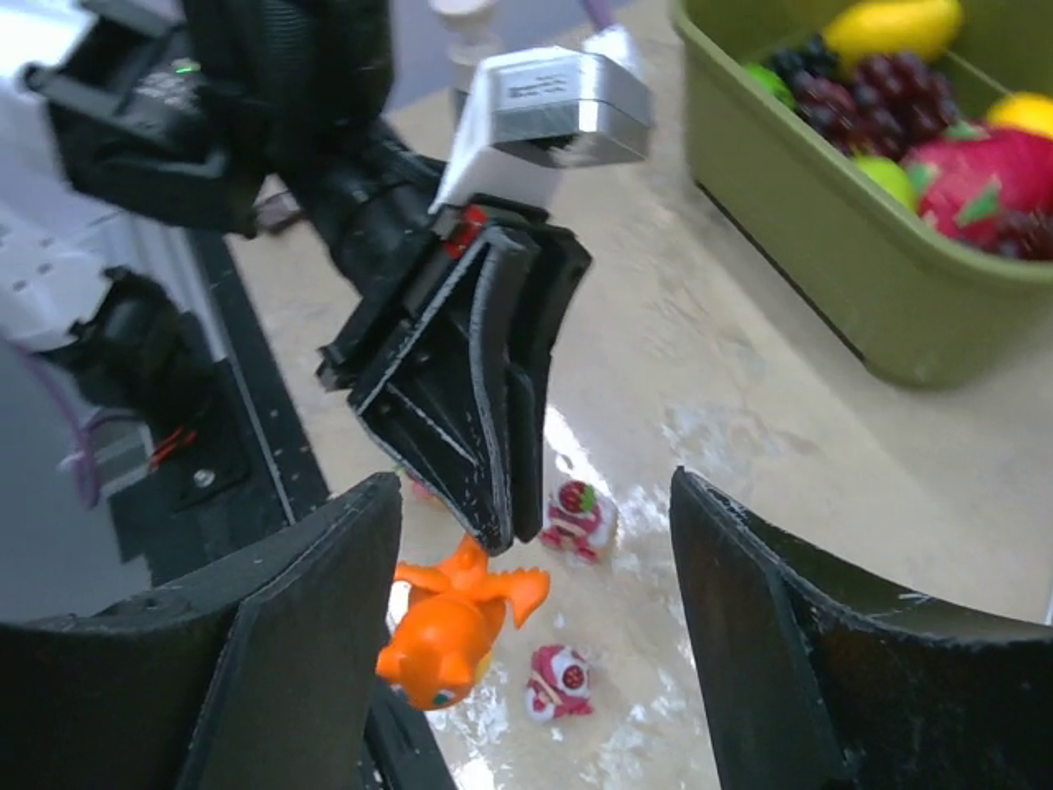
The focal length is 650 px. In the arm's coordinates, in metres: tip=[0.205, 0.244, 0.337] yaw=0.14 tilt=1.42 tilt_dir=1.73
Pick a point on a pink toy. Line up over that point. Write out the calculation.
Pink toy: pixel (556, 687)
Where the gripper would land: (599, 682)
Gap right in the image: about -0.022 m
Gap up in the image: about -0.009 m
Image right, in the arm's axes = (cos(yaw), sin(yaw)) = (cos(0.14), sin(0.14)) = (0.990, 0.140)
Image up, in the arm's axes = (-sin(yaw), cos(yaw)) = (-0.140, 0.990)
Move = gap right * image right + gap up * image up = -0.022 * (0.990, 0.140) + (-0.009) * (-0.140, 0.990) = (-0.021, -0.012) m
Target = tip + move = (0.205, 0.244) + (-0.021, -0.012) = (0.184, 0.232) m
Length of the move = sqrt((-0.021)^2 + (-0.012)^2) = 0.024 m
Lined up to begin with (within 0.02 m)? 0.024 >= 0.02, so no
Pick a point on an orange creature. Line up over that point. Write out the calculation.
Orange creature: pixel (433, 662)
Where the gripper would land: (599, 682)
Gap right in the image: about -0.047 m
Gap up in the image: about -0.024 m, ignoring height (the point only appears above the landing spot because of the viewpoint)
Image right, in the arm's axes = (cos(yaw), sin(yaw)) = (cos(0.14), sin(0.14)) = (0.990, 0.140)
Image up, in the arm's axes = (-sin(yaw), cos(yaw)) = (-0.140, 0.990)
Move = gap right * image right + gap up * image up = -0.047 * (0.990, 0.140) + (-0.024) * (-0.140, 0.990) = (-0.043, -0.030) m
Target = tip + move = (0.205, 0.244) + (-0.043, -0.030) = (0.162, 0.214) m
Length of the move = sqrt((-0.043)^2 + (-0.030)^2) = 0.052 m
Lined up to begin with (within 0.02 m)? 0.052 >= 0.02, so no
